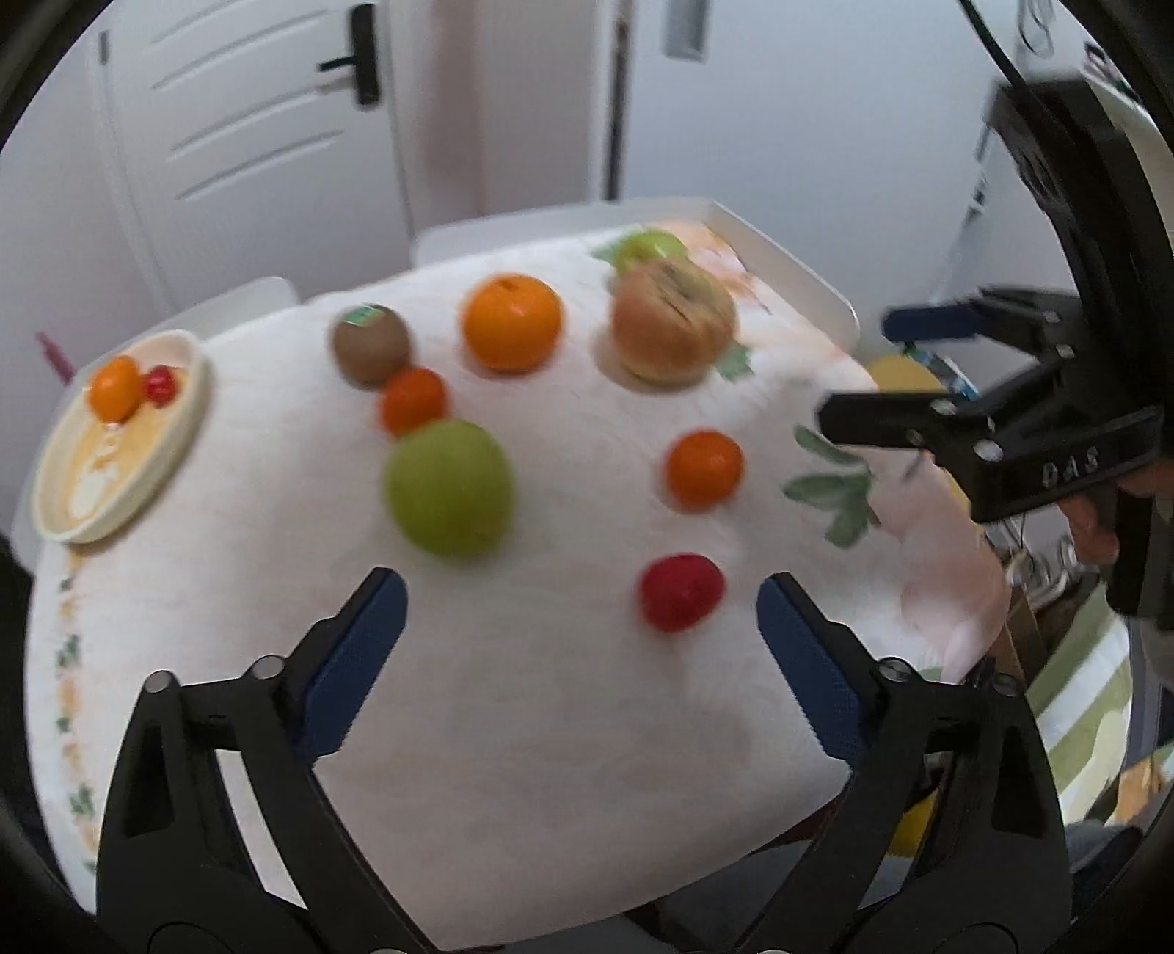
[request] Suppose someone pokes the kiwi so it slides left in the picture; does it go away from the centre or toward the centre of the frame?
[reply] away from the centre
[request] Which direction, right or left, is a sideways-moving arm going if it passes over the red fruit at (x=679, y=591) before the kiwi?
[reply] left
[request] Suppose we store range-from-camera for the red fruit at (x=679, y=591) and the kiwi. Which gets the minimum of the two ranges, the kiwi or the red fruit at (x=679, y=591)?
[reply] the red fruit
[request] Pulled directly away from the camera, would the kiwi lead the way ahead of the red fruit at (x=679, y=591)?
[reply] yes
